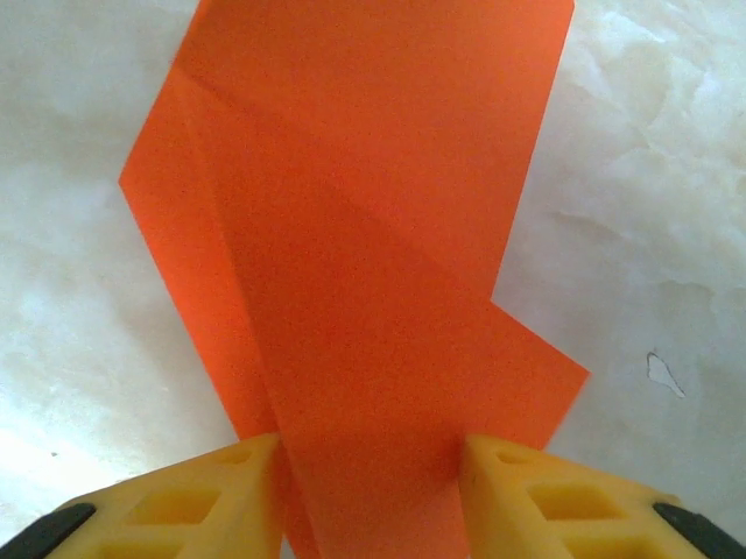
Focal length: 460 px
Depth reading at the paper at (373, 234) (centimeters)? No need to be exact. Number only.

12

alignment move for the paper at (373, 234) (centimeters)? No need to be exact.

left: 0, then up: 3

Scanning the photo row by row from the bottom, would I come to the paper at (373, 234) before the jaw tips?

no

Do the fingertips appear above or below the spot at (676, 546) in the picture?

above

